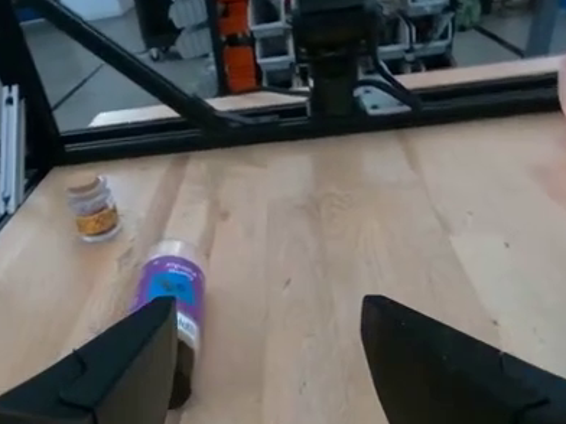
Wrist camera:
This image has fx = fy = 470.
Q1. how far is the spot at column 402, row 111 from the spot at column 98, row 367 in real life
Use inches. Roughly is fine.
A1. 21

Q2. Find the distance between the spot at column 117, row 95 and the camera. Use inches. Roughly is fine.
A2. 129

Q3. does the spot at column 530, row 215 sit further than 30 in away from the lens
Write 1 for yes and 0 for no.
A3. 0

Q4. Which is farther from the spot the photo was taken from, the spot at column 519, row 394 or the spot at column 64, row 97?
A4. spot at column 64, row 97

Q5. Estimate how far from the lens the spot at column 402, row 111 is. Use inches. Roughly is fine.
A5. 22

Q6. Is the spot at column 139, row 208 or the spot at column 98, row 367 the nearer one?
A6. spot at column 98, row 367

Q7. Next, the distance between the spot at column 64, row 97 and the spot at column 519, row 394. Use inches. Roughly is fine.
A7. 147

